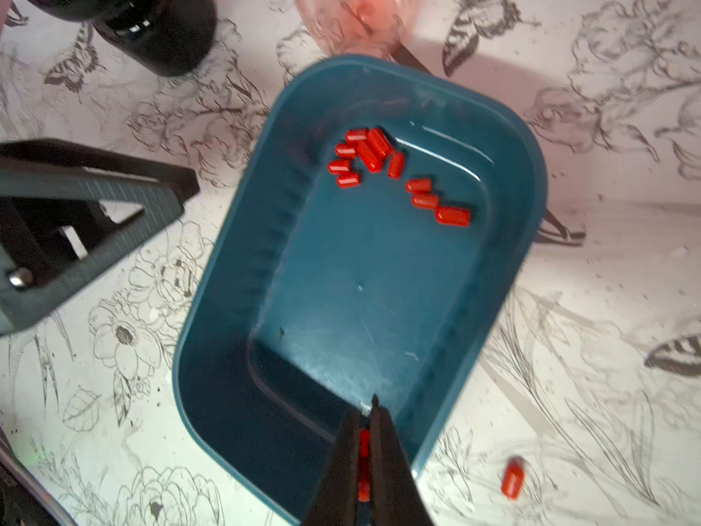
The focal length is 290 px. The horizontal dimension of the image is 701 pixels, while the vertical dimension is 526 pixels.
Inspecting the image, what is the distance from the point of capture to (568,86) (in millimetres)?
191

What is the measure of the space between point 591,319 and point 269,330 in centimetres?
23.4

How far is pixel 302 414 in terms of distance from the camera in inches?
9.45

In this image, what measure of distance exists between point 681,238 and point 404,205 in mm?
172

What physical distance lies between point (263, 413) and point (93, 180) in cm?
18.2

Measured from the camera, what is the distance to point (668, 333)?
0.565 feet

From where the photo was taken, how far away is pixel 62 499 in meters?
0.33

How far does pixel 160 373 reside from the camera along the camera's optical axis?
290mm

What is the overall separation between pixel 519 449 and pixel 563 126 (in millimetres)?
206

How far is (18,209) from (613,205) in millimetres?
308

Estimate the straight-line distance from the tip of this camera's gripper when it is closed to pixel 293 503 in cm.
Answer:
12.6

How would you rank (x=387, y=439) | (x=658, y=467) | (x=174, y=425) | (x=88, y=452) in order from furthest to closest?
(x=88, y=452), (x=174, y=425), (x=658, y=467), (x=387, y=439)

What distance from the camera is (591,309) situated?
0.606 feet

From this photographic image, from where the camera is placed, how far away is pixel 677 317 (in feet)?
0.56

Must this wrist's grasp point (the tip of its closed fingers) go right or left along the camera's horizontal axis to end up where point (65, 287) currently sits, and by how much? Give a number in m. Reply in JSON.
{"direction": "left", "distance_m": 0.119}

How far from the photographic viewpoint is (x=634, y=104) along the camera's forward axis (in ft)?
0.59

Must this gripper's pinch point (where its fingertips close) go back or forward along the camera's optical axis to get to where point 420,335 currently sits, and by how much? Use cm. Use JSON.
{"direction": "forward", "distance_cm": 11.8}

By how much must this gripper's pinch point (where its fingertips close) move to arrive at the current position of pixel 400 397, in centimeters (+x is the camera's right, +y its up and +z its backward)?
(3.2, -4.4, -12.3)

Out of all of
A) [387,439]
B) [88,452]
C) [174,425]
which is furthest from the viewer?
[88,452]

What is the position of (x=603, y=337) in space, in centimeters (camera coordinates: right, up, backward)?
(16.3, -4.5, -18.2)

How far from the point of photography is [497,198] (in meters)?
0.20

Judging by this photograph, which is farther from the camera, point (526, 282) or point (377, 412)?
point (526, 282)

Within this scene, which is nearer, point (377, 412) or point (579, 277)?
point (377, 412)

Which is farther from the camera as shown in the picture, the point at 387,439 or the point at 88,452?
the point at 88,452

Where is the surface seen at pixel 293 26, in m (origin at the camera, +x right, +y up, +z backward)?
(-0.049, 0.191, -0.255)

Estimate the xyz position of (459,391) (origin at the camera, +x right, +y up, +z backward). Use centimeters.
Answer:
(5.5, -6.0, -14.7)

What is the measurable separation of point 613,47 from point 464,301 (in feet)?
0.61
